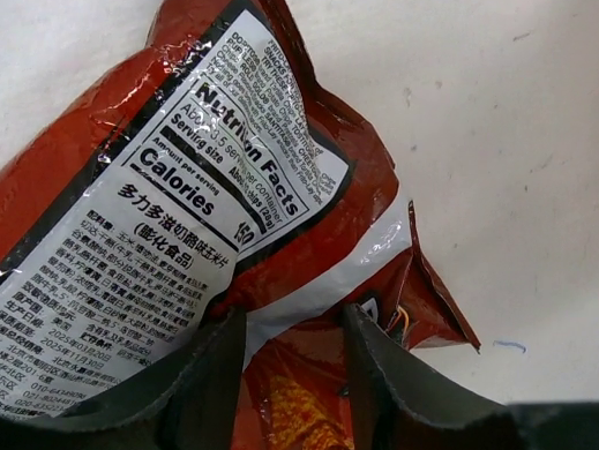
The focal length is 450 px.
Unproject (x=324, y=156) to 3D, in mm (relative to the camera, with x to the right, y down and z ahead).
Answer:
(7, -19, 123)

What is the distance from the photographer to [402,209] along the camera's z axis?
0.141m

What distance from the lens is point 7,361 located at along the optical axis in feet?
0.317

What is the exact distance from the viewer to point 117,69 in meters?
0.098

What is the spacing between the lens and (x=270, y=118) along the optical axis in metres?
0.110

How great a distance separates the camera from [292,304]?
13.1 cm

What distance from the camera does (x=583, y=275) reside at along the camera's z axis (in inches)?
8.98

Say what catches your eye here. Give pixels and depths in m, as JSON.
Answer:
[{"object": "red snack packet", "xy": [174, 178], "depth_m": 0.101}]

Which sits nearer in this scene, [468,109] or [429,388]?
[429,388]

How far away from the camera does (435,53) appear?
0.576 feet

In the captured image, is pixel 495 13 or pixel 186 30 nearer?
pixel 186 30

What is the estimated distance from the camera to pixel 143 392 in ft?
0.264

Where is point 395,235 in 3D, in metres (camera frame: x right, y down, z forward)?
(0.030, 0.003, 0.140)

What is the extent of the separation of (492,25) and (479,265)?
0.102 meters

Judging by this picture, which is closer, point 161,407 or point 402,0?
point 161,407

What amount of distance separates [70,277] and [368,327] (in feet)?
0.236

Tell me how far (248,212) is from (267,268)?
1.8cm
